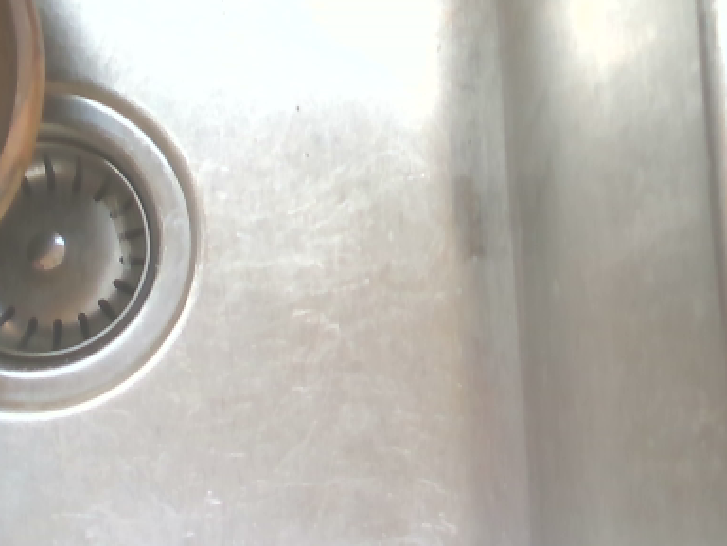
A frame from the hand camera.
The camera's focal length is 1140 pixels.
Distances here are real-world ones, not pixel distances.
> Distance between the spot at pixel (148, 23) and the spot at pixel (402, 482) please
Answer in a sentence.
The 3D distance between the spot at pixel (148, 23) and the spot at pixel (402, 482) comes to 17.5 cm.
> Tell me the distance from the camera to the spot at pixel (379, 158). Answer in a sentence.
The range from the camera to the spot at pixel (379, 158) is 38.5 cm.
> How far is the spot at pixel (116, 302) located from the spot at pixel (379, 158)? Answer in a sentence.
In the real scene, the spot at pixel (116, 302) and the spot at pixel (379, 158) are separated by 10.0 cm, point to point.
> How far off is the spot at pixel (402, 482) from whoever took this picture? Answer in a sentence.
Seen from the camera, the spot at pixel (402, 482) lies at a depth of 38.1 cm.
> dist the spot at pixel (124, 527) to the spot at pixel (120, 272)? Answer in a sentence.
The direct distance between the spot at pixel (124, 527) and the spot at pixel (120, 272) works out to 8.3 cm.
